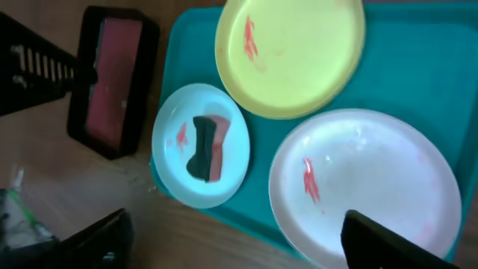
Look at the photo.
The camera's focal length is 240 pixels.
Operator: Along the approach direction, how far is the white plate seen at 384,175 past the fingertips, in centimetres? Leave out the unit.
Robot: 14.7
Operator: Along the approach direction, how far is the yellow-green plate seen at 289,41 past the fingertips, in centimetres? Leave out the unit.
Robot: 25.5
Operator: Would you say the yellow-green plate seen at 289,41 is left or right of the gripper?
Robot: right
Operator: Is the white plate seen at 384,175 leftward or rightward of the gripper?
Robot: right
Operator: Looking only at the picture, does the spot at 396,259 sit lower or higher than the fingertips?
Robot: lower
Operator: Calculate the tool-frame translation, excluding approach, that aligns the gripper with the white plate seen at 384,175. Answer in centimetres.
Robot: right: 15.8, down: 7.7
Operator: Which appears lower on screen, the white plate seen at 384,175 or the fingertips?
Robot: the fingertips
